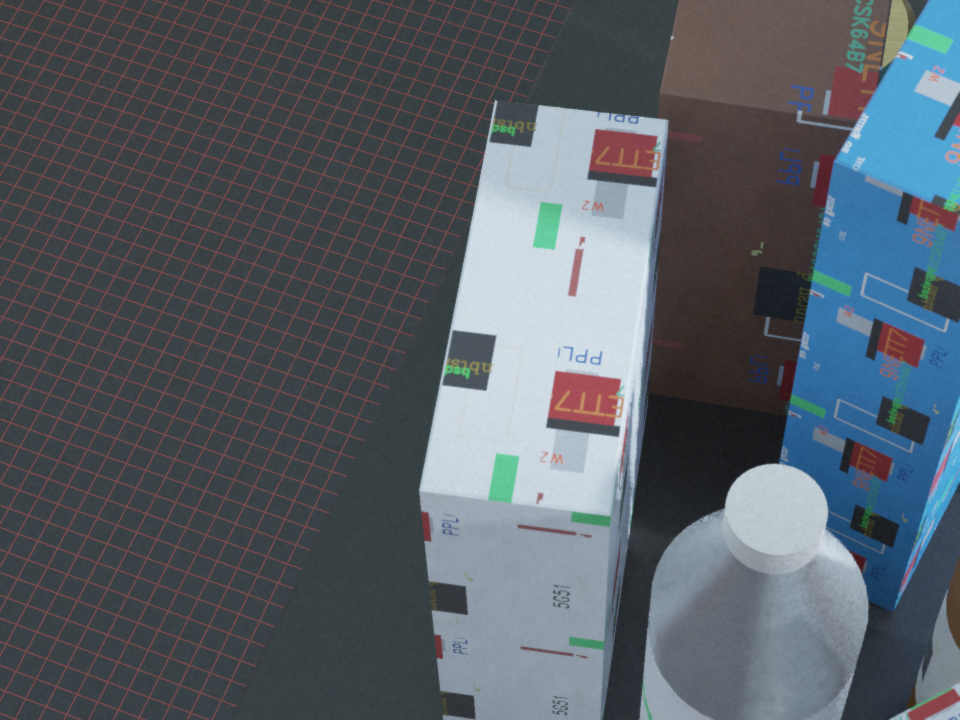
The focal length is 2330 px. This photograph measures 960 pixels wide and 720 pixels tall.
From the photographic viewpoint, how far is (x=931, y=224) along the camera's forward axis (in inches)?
27.16

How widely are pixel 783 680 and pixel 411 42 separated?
1.409 meters

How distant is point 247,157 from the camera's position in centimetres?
200.9

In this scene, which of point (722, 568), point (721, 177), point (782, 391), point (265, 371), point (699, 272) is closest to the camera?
point (722, 568)

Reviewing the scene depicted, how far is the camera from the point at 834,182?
2.290ft

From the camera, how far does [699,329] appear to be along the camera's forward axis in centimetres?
90.4

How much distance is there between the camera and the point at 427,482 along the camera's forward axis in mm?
714

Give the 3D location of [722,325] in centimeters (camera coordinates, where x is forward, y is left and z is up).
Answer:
(89.9, -9.4, 1.3)

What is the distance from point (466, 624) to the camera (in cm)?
79.6

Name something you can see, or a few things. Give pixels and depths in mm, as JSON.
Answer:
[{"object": "bottle", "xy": [755, 609], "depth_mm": 706}]

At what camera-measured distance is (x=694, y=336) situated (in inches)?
35.81

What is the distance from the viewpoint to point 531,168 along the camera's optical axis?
773mm

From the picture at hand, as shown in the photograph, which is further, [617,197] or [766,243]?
[766,243]

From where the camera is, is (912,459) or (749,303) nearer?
(912,459)

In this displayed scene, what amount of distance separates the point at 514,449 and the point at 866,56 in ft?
0.619

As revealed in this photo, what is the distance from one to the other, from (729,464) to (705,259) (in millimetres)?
112

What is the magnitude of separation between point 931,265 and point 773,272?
15.6cm

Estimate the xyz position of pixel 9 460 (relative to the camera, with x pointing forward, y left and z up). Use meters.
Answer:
(1.865, 0.377, -0.080)
